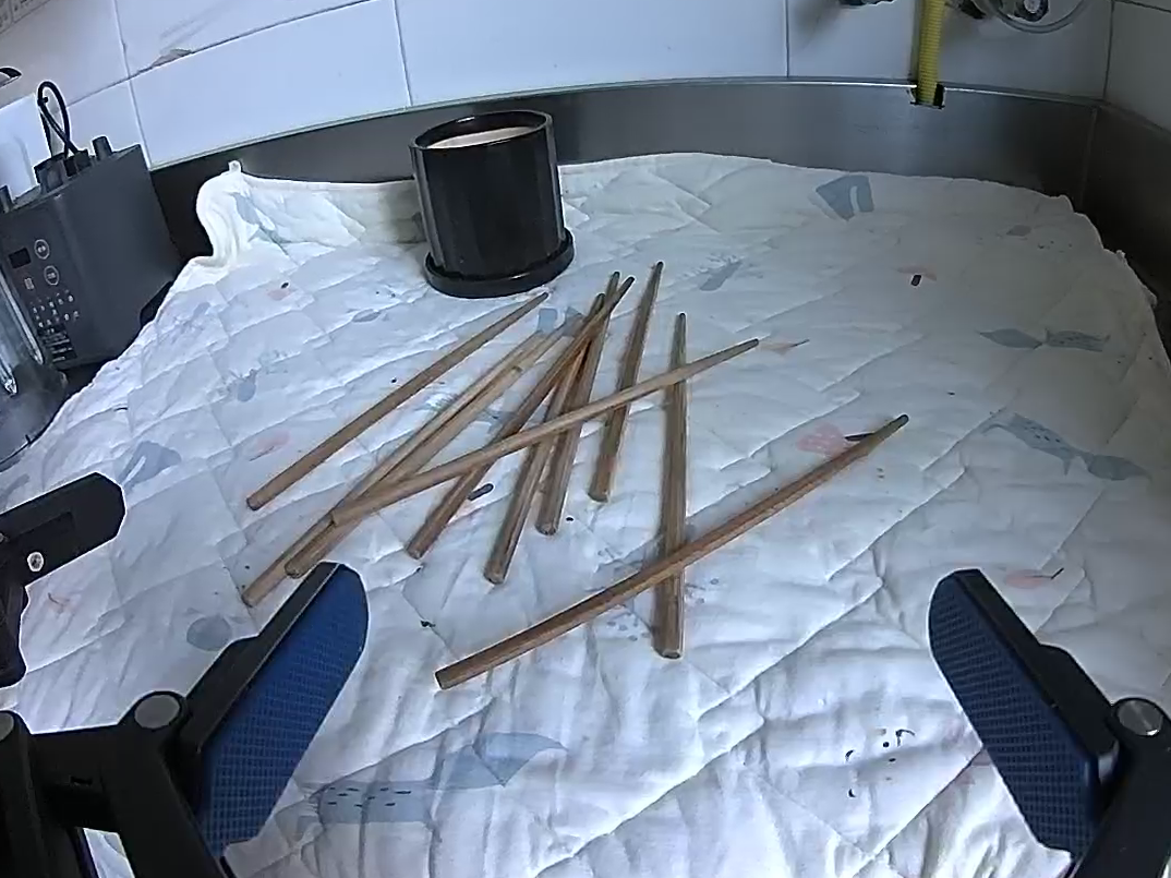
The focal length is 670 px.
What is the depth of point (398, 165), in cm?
54.9
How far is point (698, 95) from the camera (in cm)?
51.6
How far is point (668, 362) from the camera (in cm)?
38.0
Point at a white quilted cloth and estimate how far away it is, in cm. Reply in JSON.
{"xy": [770, 830], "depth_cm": 16.5}
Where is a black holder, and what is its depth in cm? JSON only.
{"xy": [485, 170], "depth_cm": 42.0}
